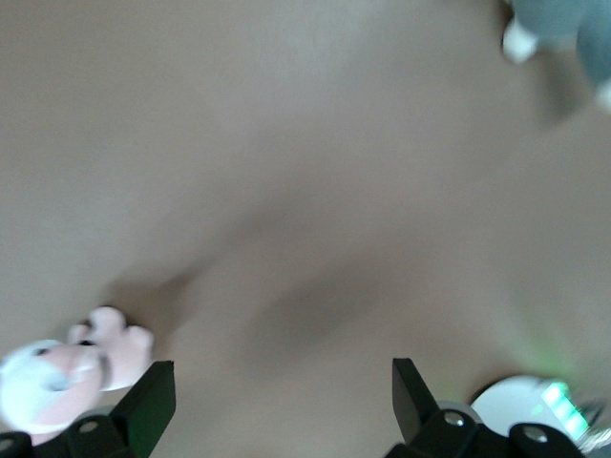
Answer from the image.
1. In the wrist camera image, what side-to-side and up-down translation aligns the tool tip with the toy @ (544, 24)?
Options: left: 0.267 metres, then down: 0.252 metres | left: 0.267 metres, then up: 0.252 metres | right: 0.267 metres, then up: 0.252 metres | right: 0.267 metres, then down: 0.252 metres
right: 0.267 metres, then up: 0.252 metres
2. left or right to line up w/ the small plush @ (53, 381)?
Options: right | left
left
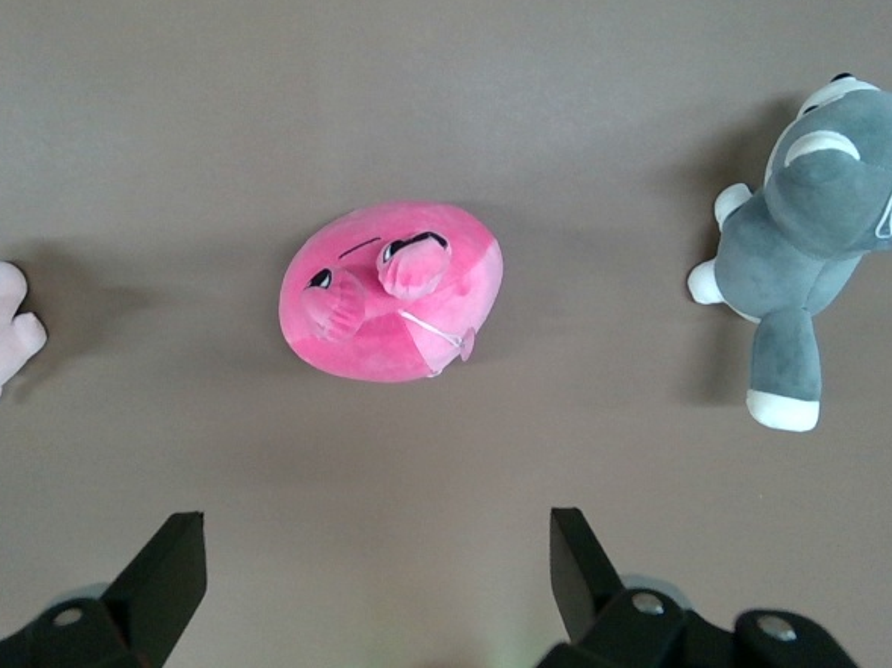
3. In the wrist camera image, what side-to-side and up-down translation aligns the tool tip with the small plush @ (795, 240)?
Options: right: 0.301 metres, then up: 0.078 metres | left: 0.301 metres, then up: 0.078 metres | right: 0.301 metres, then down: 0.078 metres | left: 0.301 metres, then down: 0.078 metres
right: 0.301 metres, then up: 0.078 metres
